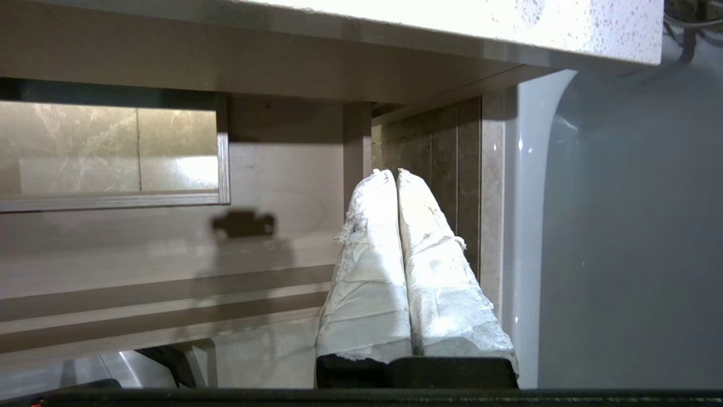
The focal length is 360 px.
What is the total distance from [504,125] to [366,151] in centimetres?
25.9

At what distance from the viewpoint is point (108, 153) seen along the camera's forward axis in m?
0.672

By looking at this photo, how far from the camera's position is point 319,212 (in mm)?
813

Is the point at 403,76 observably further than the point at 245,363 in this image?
No

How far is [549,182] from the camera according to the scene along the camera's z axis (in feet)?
1.993

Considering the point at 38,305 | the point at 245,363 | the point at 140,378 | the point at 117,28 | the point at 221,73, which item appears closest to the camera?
the point at 117,28

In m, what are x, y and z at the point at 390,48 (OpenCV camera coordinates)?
(0.022, -0.139, 0.324)

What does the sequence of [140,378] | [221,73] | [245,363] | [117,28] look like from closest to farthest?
[117,28]
[221,73]
[140,378]
[245,363]

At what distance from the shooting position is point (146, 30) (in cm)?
26.1

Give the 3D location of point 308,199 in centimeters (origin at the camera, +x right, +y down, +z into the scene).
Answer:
(-12.4, -1.2, 80.0)

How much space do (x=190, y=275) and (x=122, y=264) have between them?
0.119m

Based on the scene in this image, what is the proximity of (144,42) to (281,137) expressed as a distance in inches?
18.94

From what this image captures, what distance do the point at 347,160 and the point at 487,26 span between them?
21.87 inches

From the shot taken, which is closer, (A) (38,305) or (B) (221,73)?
(B) (221,73)

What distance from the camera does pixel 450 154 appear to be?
657mm

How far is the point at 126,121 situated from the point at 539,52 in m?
0.708

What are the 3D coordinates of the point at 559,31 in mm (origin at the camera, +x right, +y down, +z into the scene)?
(154, -137, 287)

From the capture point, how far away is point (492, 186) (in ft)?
1.945

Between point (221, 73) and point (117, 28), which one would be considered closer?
point (117, 28)

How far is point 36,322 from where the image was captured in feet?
1.768

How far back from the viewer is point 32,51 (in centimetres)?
32.5

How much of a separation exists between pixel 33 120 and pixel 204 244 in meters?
0.358

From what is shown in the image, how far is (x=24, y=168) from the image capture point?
0.622m
